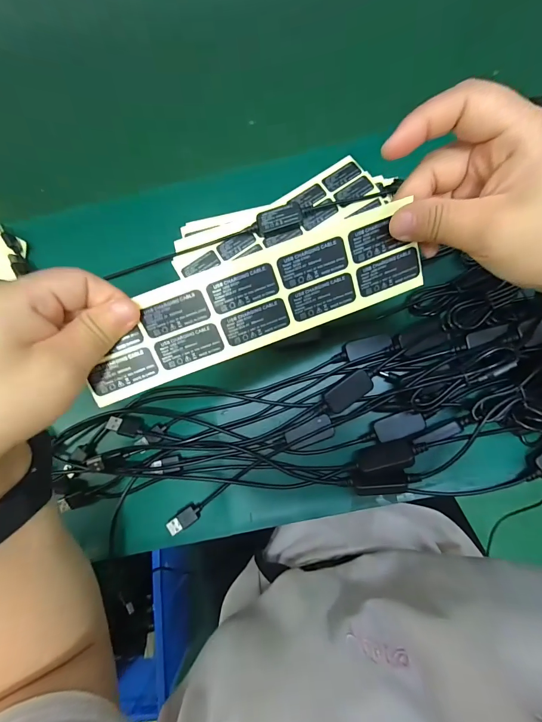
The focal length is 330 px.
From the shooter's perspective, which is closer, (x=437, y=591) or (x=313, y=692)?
(x=313, y=692)

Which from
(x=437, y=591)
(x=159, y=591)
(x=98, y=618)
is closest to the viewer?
(x=437, y=591)

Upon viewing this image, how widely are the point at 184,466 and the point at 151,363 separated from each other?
145 mm

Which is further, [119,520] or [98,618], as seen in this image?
[119,520]

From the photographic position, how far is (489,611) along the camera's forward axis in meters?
0.19

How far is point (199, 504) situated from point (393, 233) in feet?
0.86

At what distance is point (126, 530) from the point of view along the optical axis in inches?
11.79

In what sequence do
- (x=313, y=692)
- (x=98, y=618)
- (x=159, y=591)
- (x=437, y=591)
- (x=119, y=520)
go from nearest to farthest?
1. (x=313, y=692)
2. (x=437, y=591)
3. (x=98, y=618)
4. (x=119, y=520)
5. (x=159, y=591)

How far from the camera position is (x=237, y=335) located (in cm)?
19.2

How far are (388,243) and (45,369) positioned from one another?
0.18 m

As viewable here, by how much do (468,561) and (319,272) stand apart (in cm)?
24.0

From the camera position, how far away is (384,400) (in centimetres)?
27.8

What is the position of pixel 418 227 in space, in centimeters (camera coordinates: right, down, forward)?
(7.7, -6.9, 17.3)

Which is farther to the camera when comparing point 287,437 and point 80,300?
point 287,437

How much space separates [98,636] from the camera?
24.0 cm

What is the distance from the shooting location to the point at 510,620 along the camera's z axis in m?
0.18

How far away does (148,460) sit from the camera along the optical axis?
301 mm

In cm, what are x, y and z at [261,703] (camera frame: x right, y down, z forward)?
(-0.5, 16.2, 15.8)

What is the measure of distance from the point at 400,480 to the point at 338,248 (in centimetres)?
19.7

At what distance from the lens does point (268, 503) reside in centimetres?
30.4

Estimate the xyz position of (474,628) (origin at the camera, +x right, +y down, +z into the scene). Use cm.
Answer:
(11.1, 14.6, 18.1)

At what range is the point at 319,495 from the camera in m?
0.29

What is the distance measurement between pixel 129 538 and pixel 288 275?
0.27 m
